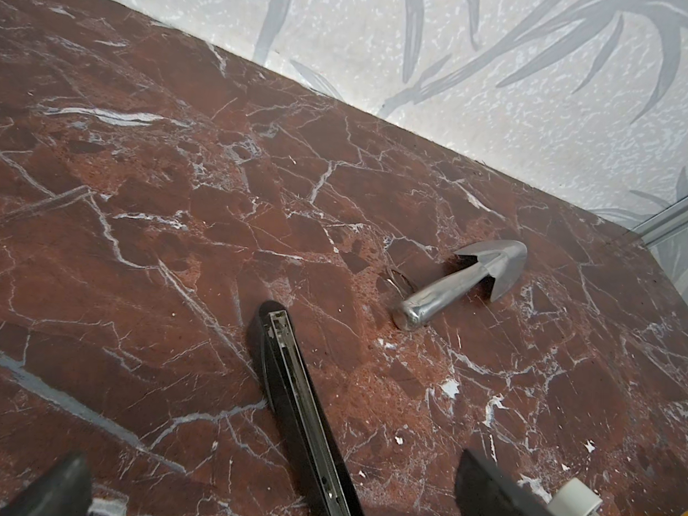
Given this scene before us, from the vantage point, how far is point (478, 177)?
611 mm

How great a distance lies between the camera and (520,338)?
43.4cm

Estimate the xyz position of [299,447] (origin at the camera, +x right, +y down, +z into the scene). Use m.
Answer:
(-0.028, 0.106, 0.219)

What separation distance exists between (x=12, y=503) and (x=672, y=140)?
90.2 cm

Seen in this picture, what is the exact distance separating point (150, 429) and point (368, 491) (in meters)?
0.145

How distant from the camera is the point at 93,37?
344 mm

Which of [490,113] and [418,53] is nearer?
[418,53]

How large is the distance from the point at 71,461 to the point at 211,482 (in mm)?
144

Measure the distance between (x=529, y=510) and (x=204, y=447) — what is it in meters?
0.184

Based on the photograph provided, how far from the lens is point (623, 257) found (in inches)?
27.95

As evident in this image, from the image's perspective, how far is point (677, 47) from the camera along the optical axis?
1.962 ft

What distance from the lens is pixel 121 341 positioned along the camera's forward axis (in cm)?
21.1

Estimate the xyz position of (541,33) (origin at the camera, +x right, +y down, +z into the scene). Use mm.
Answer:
(252, -277, 553)

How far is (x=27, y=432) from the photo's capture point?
0.533 ft

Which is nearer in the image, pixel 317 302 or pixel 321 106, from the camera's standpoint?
pixel 317 302

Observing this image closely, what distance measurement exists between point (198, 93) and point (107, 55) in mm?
95

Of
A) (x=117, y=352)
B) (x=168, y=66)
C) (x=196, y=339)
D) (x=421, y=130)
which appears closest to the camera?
(x=117, y=352)

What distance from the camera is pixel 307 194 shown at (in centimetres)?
38.2

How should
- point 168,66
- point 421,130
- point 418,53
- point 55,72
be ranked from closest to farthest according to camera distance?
point 55,72
point 168,66
point 418,53
point 421,130

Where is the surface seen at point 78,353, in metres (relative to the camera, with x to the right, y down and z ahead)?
(-0.157, 0.053, 0.194)

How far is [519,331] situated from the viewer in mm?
441

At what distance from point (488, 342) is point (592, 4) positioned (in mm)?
431

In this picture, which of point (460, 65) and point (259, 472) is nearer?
point (259, 472)
